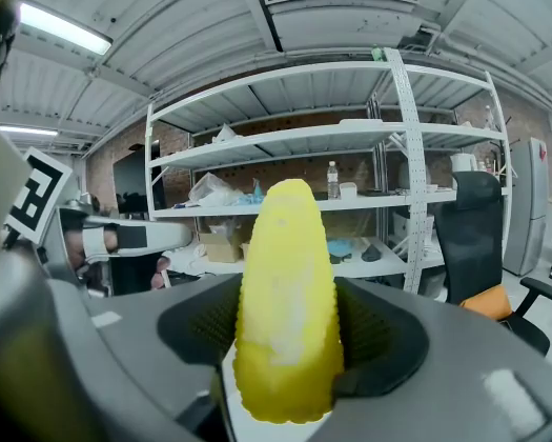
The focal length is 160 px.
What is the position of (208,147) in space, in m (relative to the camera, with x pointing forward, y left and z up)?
(0.914, 0.441, 0.456)

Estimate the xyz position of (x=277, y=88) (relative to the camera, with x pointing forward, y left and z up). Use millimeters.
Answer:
(889, 11, 924)

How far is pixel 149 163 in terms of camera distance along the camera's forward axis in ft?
3.571

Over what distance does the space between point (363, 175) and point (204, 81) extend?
206.7cm

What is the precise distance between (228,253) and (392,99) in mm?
1809

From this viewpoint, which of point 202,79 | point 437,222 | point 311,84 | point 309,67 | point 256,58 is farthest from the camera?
point 202,79

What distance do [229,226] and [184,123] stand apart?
1147 mm

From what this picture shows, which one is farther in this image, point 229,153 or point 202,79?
point 202,79

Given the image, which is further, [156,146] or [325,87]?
[156,146]

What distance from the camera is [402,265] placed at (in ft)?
2.503

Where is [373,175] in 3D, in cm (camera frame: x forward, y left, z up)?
(121.3, -87.1, 39.3)

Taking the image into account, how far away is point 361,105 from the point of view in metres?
1.047

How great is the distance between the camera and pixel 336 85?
0.816 m

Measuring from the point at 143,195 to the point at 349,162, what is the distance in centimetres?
205.6

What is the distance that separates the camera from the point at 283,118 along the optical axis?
51.65 inches

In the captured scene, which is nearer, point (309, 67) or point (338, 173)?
point (309, 67)

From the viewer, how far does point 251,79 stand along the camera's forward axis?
74.3cm

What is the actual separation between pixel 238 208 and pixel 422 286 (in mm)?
1349

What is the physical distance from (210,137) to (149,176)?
75.8cm

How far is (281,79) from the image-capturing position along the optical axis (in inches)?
30.60

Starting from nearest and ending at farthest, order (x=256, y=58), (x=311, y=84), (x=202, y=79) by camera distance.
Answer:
(x=311, y=84)
(x=256, y=58)
(x=202, y=79)

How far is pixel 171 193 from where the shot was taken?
73.92 inches

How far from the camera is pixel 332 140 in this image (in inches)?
36.47
